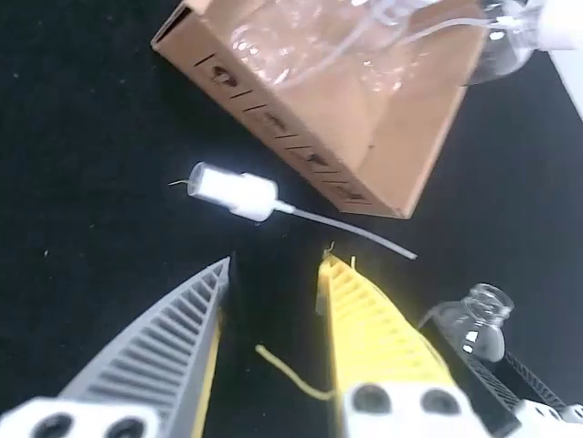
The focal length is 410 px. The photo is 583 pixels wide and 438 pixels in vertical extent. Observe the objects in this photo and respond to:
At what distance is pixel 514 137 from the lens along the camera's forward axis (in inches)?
16.10

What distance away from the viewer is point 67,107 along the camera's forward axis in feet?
0.62

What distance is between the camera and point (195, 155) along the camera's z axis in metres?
0.22

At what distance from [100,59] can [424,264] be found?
0.878 ft

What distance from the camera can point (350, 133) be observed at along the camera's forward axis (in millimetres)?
283

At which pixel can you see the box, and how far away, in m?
[365,136], 0.290 m

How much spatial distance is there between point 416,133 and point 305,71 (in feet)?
0.26

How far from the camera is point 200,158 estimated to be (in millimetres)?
225

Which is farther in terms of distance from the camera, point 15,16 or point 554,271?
point 554,271

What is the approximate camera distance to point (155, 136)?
8.33 inches

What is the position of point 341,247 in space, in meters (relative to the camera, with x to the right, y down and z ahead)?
(0.034, 0.019, 0.285)

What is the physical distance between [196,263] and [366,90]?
0.551 feet

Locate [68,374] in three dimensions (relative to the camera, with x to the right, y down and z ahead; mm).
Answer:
(-104, 72, 192)

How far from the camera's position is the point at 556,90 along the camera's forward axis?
17.96 inches

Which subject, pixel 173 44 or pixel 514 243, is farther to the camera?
pixel 514 243

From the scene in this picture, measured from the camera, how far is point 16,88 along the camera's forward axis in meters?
0.18

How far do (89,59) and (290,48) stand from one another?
115mm

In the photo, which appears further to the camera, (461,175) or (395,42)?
(461,175)
